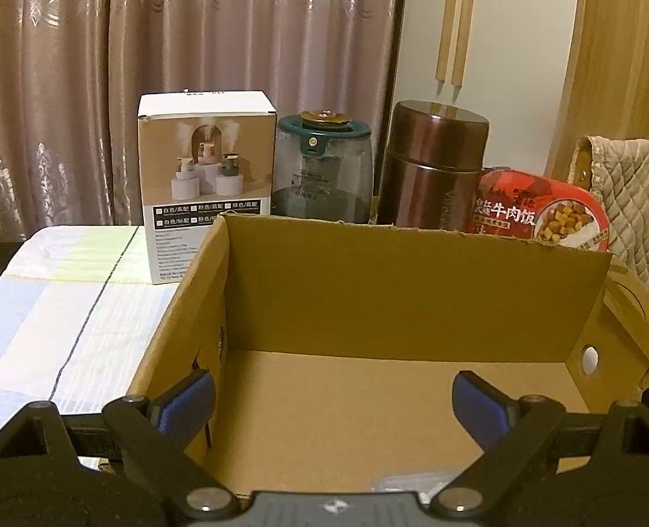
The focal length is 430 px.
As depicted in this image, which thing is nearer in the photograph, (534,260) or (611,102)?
(534,260)

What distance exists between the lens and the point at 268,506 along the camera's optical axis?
0.190 feet

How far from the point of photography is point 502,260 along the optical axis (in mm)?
315

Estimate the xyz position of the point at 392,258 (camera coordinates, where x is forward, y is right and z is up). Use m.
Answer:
(0.317, 0.051, 0.004)

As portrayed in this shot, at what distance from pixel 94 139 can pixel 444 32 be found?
1068mm

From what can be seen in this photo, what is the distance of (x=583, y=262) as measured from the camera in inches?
12.36

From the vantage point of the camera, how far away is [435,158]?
43.2 cm

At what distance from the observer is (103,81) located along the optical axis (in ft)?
3.603

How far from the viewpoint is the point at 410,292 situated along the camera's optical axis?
13.03 inches

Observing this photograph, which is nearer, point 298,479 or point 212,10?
point 298,479

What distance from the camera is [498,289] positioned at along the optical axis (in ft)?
1.077

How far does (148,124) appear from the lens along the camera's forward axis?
351 millimetres

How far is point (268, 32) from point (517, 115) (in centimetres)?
81.7

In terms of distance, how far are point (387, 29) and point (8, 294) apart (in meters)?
1.215

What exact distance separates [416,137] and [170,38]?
994mm

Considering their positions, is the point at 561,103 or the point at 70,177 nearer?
the point at 561,103

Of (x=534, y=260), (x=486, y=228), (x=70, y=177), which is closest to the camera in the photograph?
(x=534, y=260)

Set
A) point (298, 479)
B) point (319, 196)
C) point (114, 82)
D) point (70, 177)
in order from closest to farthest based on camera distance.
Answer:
point (298, 479)
point (319, 196)
point (114, 82)
point (70, 177)

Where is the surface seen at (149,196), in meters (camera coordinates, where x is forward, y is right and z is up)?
(0.385, -0.168, 0.064)

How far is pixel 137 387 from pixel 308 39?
1217mm

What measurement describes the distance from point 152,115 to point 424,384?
0.337 metres

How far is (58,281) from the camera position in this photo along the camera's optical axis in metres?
0.417

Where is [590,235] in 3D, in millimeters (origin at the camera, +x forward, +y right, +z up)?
(478, 344, 38)
